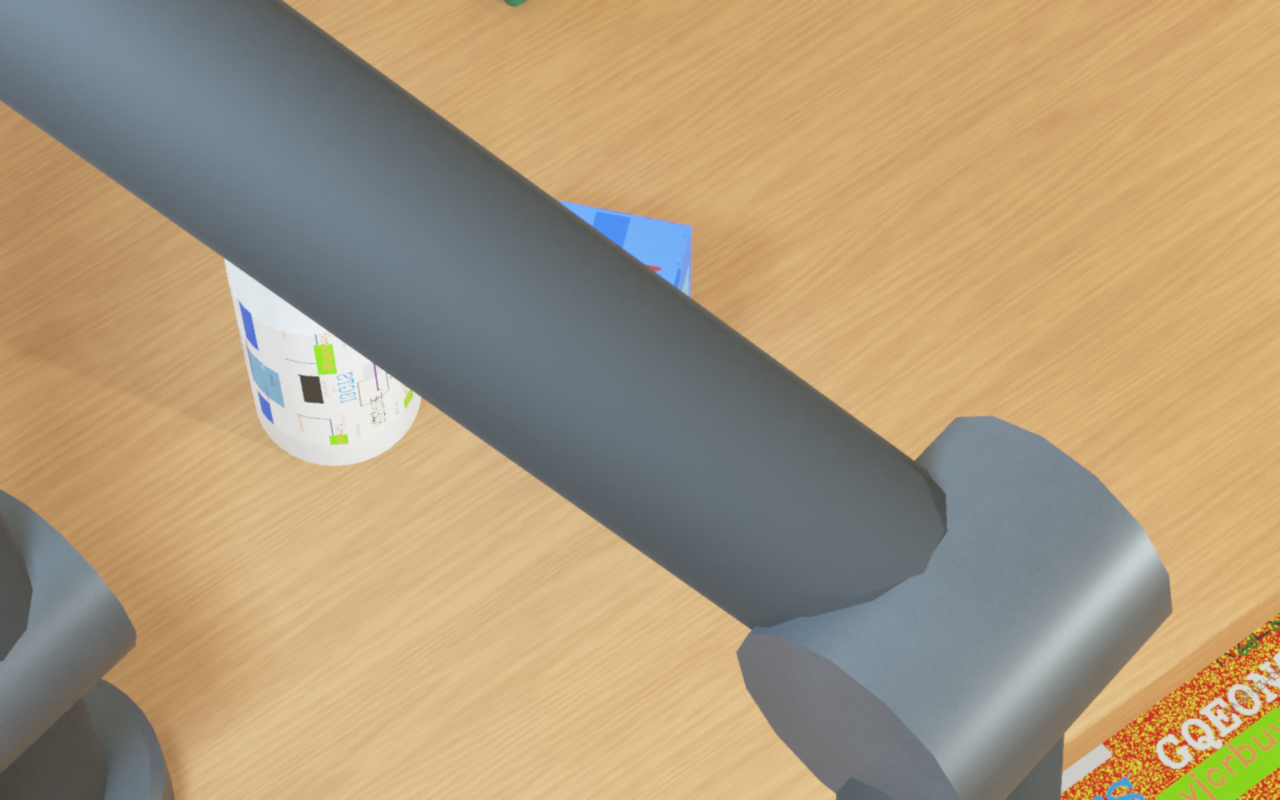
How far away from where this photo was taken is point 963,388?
115.7 cm

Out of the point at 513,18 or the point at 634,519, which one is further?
the point at 513,18

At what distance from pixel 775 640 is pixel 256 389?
1.557 ft

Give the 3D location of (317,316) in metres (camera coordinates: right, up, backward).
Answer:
(-0.064, 0.017, -0.663)

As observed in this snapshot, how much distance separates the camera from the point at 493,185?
0.658 metres

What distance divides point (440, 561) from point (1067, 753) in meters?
0.219

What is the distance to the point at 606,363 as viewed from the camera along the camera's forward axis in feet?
2.156

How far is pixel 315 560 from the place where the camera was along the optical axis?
3.692 feet

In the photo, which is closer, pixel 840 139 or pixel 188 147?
pixel 188 147

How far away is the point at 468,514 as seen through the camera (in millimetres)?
1134

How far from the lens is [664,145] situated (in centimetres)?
120.6

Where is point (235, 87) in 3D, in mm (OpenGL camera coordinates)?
(-77, 60, -638)

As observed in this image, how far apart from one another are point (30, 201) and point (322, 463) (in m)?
0.153

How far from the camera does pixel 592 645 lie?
111.0 centimetres

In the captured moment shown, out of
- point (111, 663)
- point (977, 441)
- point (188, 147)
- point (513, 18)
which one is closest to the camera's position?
point (188, 147)

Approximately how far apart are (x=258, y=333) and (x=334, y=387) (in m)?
0.034

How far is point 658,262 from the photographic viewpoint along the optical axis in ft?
3.535

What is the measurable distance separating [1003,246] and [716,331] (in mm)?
526

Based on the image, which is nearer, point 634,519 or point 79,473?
point 634,519

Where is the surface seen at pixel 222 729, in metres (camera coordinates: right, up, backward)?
(-0.137, -0.108, -1.096)

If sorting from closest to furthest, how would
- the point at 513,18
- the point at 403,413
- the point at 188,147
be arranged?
the point at 188,147 → the point at 403,413 → the point at 513,18

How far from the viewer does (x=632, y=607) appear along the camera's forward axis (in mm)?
1117

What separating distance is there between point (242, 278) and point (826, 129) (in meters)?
0.255
